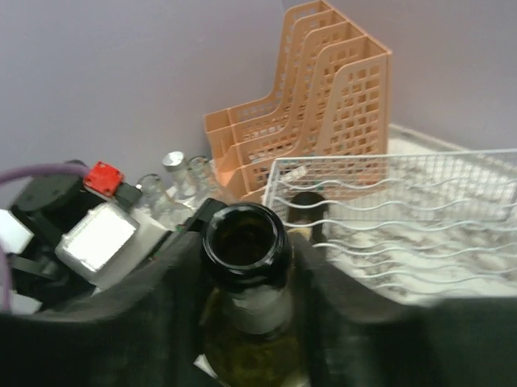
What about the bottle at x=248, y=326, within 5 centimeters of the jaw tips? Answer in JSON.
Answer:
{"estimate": true}
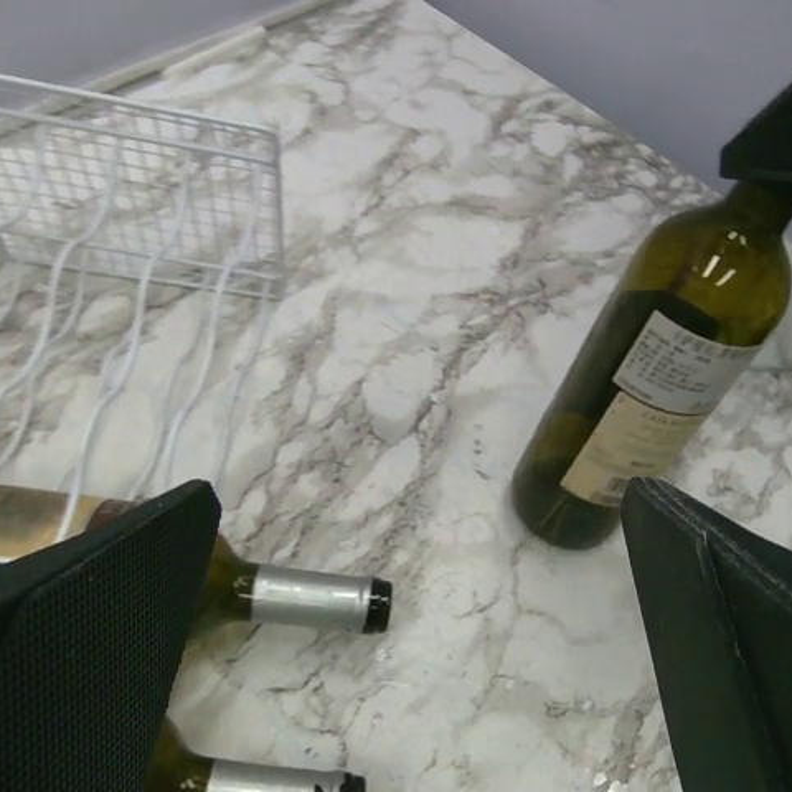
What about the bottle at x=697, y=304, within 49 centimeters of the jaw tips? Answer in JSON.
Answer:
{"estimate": true}
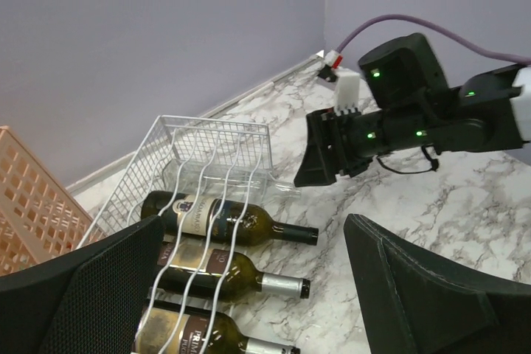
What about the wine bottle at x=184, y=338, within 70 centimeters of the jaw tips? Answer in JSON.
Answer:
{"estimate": true}
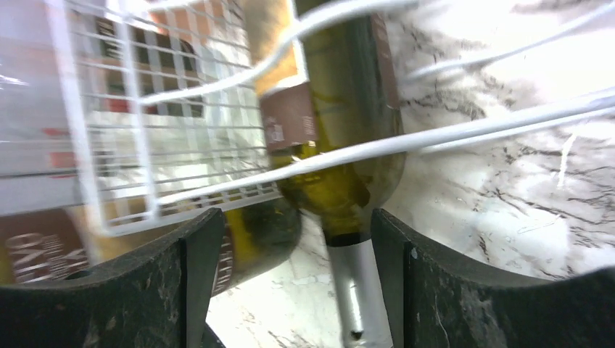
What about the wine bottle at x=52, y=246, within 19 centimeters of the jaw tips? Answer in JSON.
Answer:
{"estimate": true}
